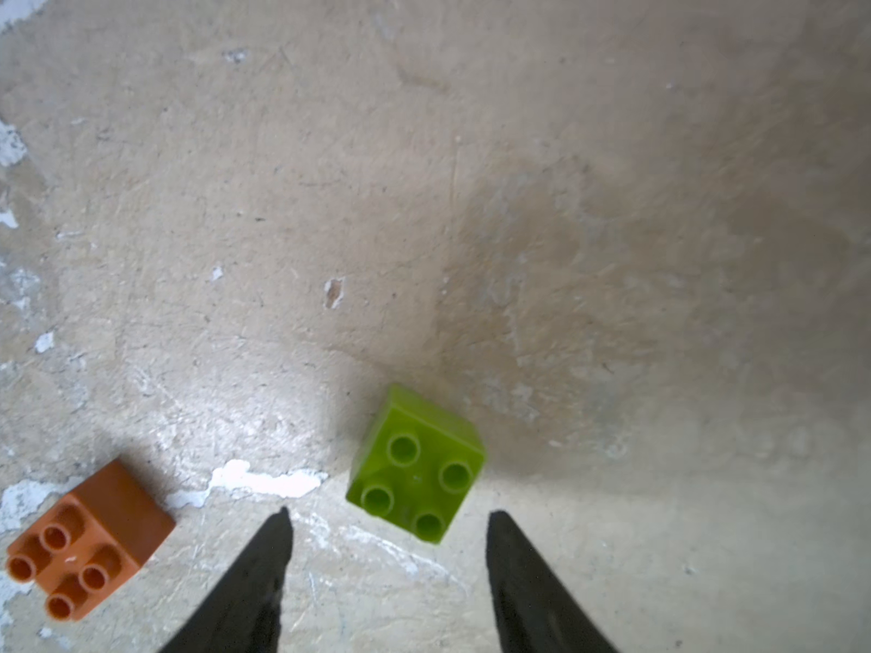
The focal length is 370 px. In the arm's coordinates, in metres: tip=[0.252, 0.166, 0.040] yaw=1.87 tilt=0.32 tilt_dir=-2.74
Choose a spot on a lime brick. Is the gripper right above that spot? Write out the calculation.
Lime brick: at (416, 466)
Where the gripper would land: (390, 467)
Gap right in the image ≈ 0.008 m
Gap up in the image ≈ 0.019 m
Image right, in the arm's axes = (cos(yaw), sin(yaw)) = (cos(1.87), sin(1.87)) = (-0.295, 0.956)
Image up, in the arm's axes = (-sin(yaw), cos(yaw)) = (-0.956, -0.295)
Move = gap right × image right + gap up × image up = 0.008 × (-0.295, 0.956) + 0.019 × (-0.956, -0.295) = (-0.021, 0.002) m
Target = tip + move = (0.252, 0.166) + (-0.021, 0.002) = (0.231, 0.168) m
Distance to move = √((-0.021)² + 0.002²) = 0.021 m
Lined up (within 0.02 m)? 0.021 ≥ 0.02, so no
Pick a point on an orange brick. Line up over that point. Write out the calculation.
Orange brick: at (92, 542)
Where the gripper would land: (390, 467)
Gap right in the image ≈ -0.093 m
Gap up in the image ≈ -0.017 m
Image right, in the arm's axes = (cos(yaw), sin(yaw)) = (cos(1.87), sin(1.87)) = (-0.295, 0.956)
Image up, in the arm's axes = (-sin(yaw), cos(yaw)) = (-0.956, -0.295)
Move = gap right × image right + gap up × image up = -0.093 × (-0.295, 0.956) + (-0.017) × (-0.956, -0.295) = (0.044, -0.084) m
Target = tip + move = (0.252, 0.166) + (0.044, -0.084) = (0.296, 0.082) m
Distance to move = √(0.044² + (-0.084)²) = 0.095 m
Lined up before the move (within 0.02 m)? 0.095 ≥ 0.02, so no
